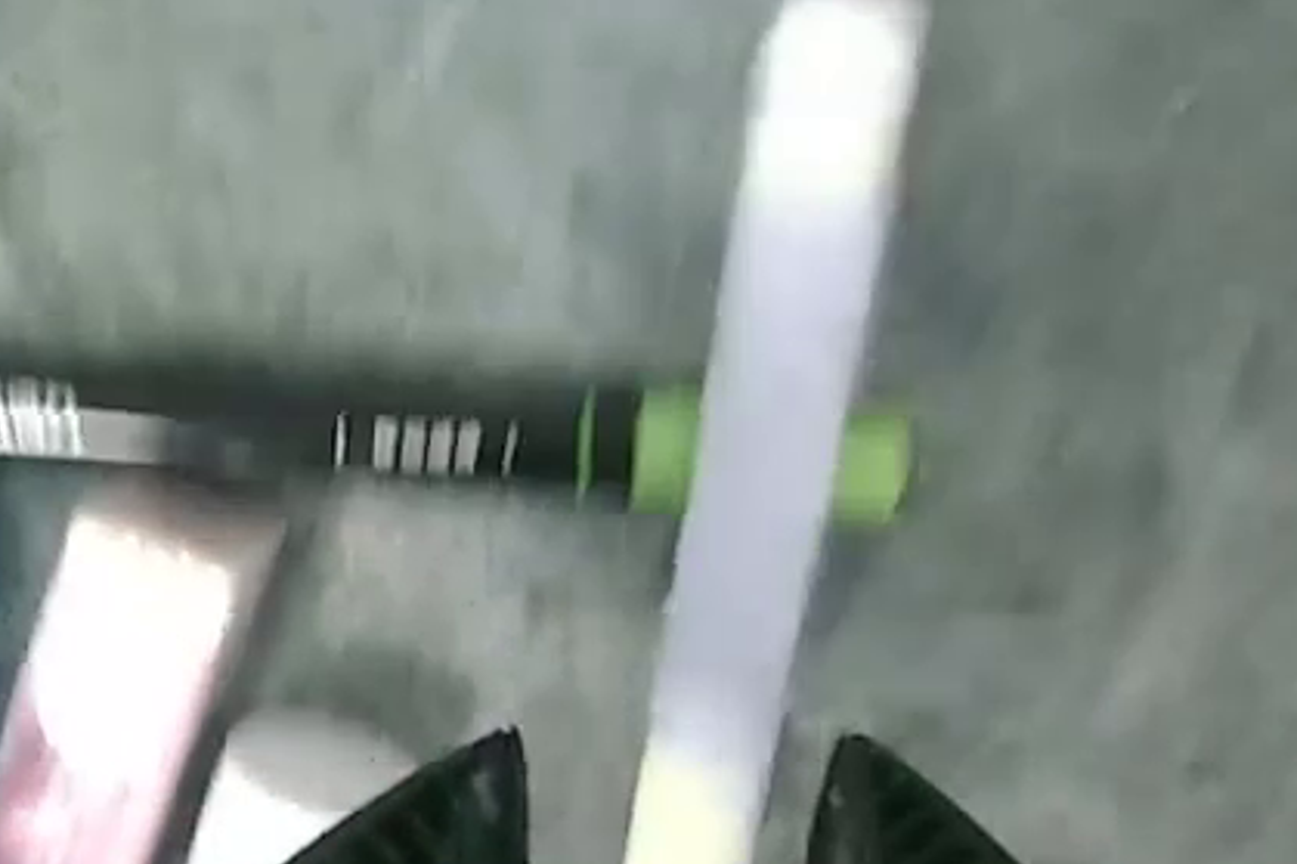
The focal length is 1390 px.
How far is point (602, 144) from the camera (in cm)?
13.7
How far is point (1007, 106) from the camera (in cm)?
13.4
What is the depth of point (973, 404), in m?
0.144
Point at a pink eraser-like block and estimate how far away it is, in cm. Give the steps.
Position in the image: (159, 577)
Edge pixels: (4, 724), (173, 783)
Span in pixels = √((173 - 4)² + (783 - 724)²) = 179 px
Physical span ≈ 1.8 cm
Depth = focal length × physical span / span in pixels = 1390 × 1.8 / 179 = 14.0 cm
